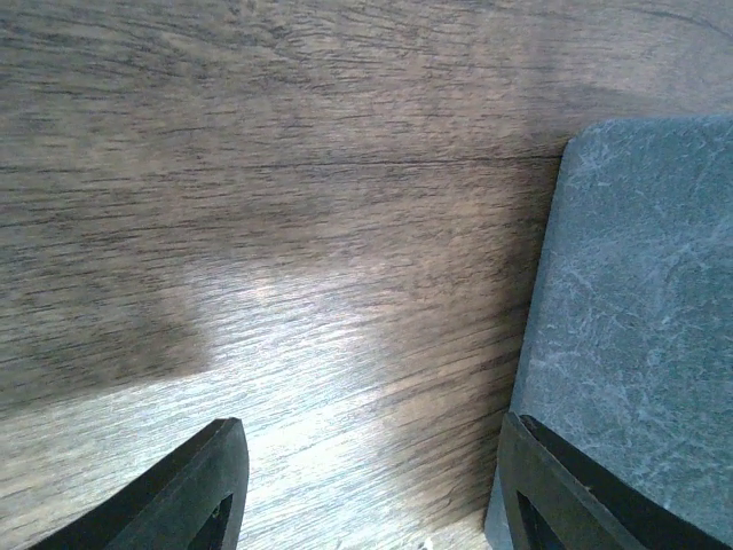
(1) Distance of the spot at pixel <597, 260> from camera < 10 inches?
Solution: yes
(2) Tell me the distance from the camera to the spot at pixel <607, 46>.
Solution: 5.4 inches
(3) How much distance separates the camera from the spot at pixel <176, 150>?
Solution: 3.7 inches
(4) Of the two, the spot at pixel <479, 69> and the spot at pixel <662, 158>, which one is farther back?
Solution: the spot at pixel <479, 69>
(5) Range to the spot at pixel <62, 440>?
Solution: 3.9 inches
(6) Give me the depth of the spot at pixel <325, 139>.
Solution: 4.2 inches
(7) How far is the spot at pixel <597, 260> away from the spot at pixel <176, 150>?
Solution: 4.1 inches
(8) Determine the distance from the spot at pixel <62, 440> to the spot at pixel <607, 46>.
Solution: 7.2 inches
